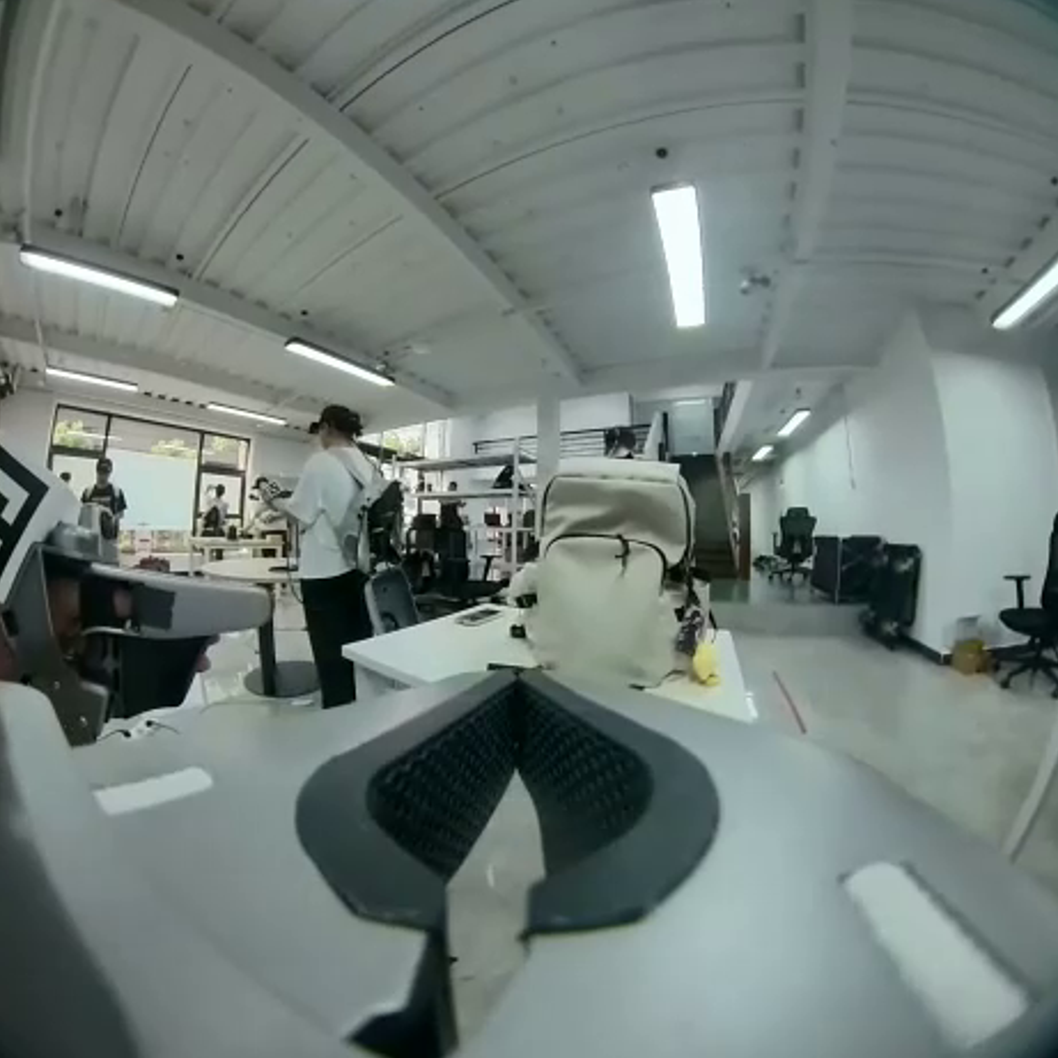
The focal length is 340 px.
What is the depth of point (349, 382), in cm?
408.0
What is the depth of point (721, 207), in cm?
146.9
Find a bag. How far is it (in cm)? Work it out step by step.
Location: (618, 522)
Endpoints: (540, 561), (688, 579)
Size in the image = sqrt((688 - 540)**2 + (579 - 561)**2) = 149 px
Real size ~ 28.7 cm
Distance from the camera = focal length * real size / size in the image = 340 * 28.7 / 149 = 65.5 cm
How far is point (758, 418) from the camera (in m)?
4.208
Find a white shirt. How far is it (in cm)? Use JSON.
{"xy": [336, 471], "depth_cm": 140.2}
